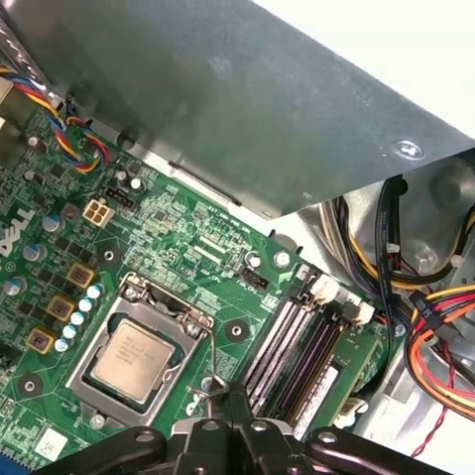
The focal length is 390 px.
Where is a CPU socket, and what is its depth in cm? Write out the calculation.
Position in the image: (150, 334)
Opposite edges: (105, 416), (173, 294)
Apparent span = sqrt((173 - 105)^2 + (416 - 294)^2) = 140 px
Real span: about 6.9 cm
Depth = focal length * real span / apparent span = 390 * 6.9 / 140 = 19.2 cm
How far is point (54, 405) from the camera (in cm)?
19.4
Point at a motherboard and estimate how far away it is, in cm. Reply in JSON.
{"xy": [92, 299], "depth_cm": 19.3}
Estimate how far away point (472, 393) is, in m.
0.172
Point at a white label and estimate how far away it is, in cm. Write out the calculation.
Position in the image: (51, 445)
Opposite edges: (44, 456), (57, 433)
Apparent span = sqrt((57 - 44)^2 + (456 - 433)^2) = 26 px
Real span: about 1.3 cm
Depth = focal length * real span / apparent span = 390 * 1.3 / 26 = 19.5 cm
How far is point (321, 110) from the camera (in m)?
0.081
